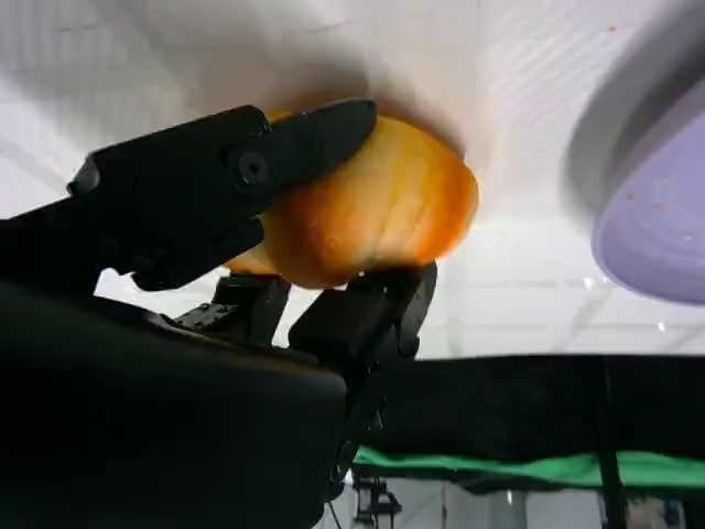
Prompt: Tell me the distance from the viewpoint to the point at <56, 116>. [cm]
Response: Approx. 15.6 centimeters.

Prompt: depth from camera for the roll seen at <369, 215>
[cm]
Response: Approx. 11.9 centimeters.

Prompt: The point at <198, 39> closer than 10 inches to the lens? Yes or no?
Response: Yes.

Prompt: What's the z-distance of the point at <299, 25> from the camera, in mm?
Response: Approx. 115 millimeters.

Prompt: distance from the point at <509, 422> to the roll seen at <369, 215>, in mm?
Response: Approx. 623 millimeters.

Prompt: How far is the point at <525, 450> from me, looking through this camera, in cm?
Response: Approx. 63.5 centimeters.

